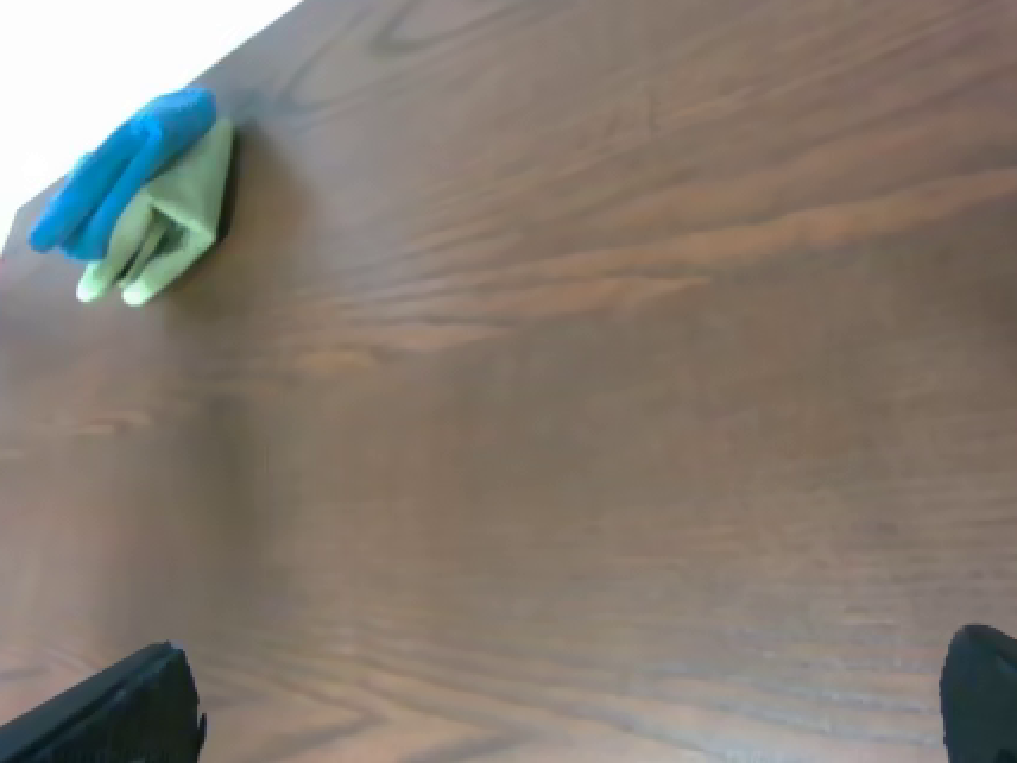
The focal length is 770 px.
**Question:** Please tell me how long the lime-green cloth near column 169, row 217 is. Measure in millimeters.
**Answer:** 156 mm

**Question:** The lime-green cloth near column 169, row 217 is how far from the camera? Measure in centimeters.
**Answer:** 55.6 cm

